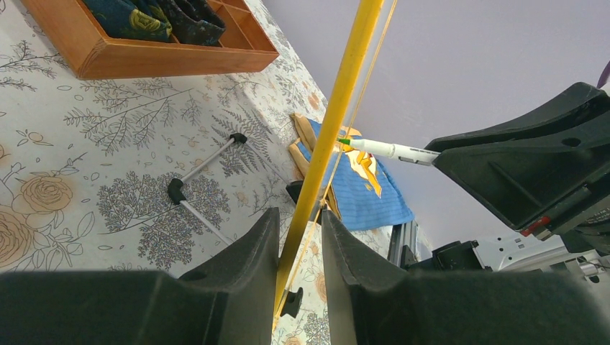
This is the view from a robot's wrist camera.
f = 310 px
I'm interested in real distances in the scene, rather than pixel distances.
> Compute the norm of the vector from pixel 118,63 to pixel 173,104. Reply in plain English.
About 2.8 inches.
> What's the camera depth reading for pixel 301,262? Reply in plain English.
Somewhere near 15.1 inches.
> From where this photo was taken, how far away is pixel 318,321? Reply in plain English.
13.9 inches.
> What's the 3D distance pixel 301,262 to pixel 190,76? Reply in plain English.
roughly 10.8 inches
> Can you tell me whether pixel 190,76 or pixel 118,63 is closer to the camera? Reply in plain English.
That would be pixel 118,63.
